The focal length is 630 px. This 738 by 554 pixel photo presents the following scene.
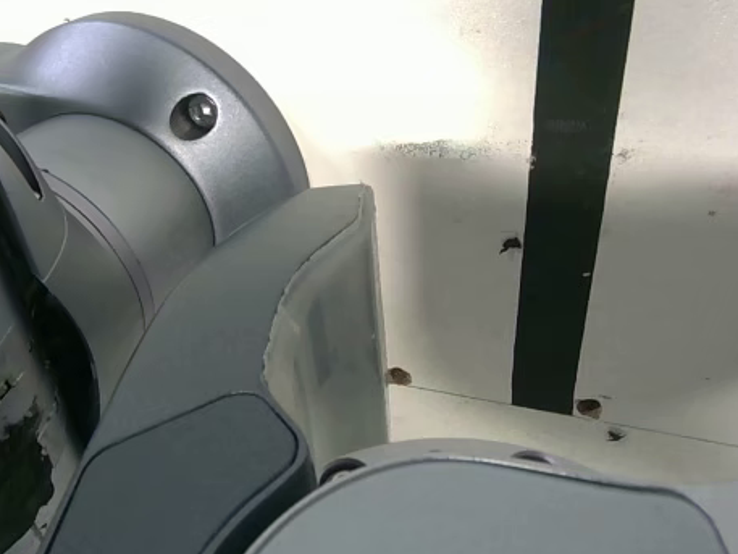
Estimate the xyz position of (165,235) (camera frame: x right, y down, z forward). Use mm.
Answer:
(-52, -11, 161)

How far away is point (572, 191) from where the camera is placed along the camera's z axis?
0.167 metres

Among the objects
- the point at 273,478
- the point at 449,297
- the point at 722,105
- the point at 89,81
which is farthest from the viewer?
the point at 449,297

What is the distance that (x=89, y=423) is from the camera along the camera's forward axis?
0.483 feet

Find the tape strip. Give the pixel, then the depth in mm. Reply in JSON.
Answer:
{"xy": [574, 152], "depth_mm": 161}

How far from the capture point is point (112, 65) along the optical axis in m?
0.167

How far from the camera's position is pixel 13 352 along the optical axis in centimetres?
12.0

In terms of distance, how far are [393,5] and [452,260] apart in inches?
2.97

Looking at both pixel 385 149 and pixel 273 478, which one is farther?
pixel 385 149

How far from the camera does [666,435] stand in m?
0.206

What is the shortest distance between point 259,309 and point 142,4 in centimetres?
12.7

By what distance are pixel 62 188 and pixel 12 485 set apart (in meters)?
0.064

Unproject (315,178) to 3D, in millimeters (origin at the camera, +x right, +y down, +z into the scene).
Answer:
(-16, -30, 188)

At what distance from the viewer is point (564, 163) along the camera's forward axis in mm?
163

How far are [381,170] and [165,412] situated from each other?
0.389 ft

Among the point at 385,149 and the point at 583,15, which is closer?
the point at 583,15

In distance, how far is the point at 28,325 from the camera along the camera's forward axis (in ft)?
0.404

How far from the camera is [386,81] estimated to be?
0.164m
